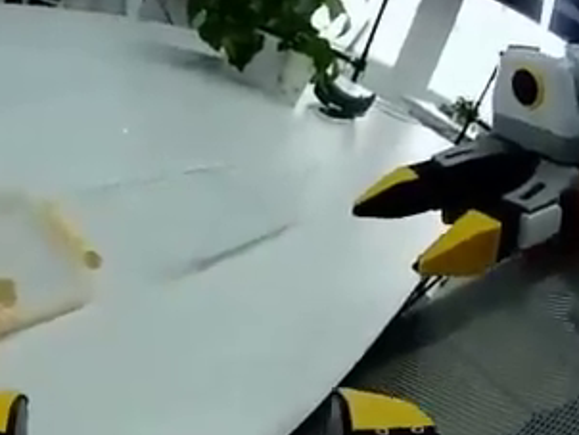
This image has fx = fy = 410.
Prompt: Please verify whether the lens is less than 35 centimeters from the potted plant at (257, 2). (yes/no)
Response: No

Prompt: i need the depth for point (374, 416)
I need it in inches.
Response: 3.9 inches

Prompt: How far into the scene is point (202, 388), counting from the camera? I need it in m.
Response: 0.203 meters

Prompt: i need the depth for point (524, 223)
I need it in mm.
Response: 199 millimeters

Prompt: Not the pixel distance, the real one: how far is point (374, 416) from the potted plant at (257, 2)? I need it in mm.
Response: 837 millimeters

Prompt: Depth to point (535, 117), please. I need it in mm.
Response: 229 millimeters

